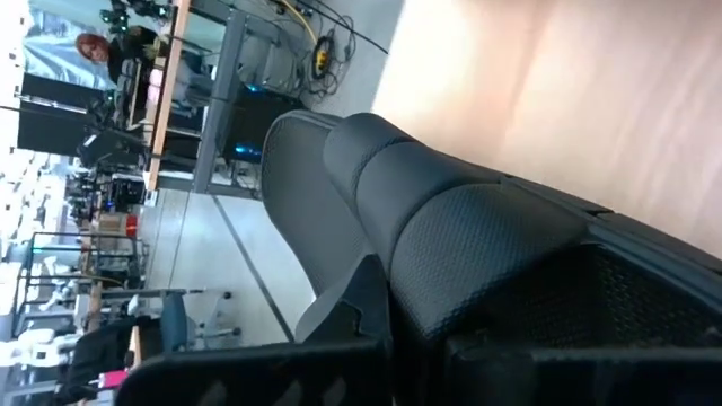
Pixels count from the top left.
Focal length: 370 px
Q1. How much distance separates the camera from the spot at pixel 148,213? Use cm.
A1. 441.5 cm

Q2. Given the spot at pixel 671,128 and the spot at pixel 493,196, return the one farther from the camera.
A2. the spot at pixel 671,128

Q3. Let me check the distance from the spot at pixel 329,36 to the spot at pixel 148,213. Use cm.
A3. 331.8 cm

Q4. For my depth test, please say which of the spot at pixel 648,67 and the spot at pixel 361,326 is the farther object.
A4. the spot at pixel 648,67

